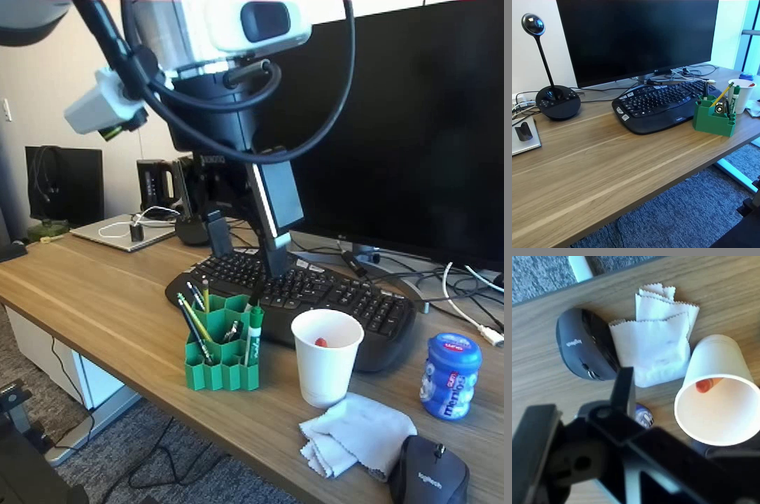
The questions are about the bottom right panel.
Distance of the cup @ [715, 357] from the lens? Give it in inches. approximately 13.6 inches
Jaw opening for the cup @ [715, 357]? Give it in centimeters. approximately 8.5 centimeters
